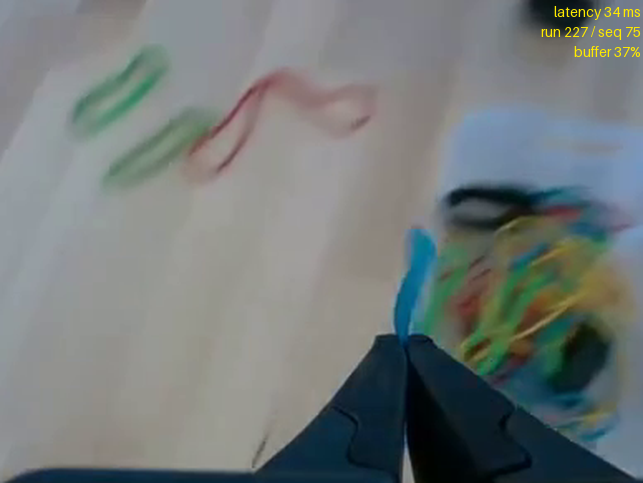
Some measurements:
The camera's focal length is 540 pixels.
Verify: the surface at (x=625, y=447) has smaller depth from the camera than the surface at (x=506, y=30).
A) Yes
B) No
A)
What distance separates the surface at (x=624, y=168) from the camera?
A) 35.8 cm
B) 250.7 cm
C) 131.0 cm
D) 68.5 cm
A)
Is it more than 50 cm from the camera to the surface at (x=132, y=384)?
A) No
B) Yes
A)
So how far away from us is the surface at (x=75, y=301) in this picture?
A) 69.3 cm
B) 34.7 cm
B)
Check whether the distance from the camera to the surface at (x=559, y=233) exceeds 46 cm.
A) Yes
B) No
B)
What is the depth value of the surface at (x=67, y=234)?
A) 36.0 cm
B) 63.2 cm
A)
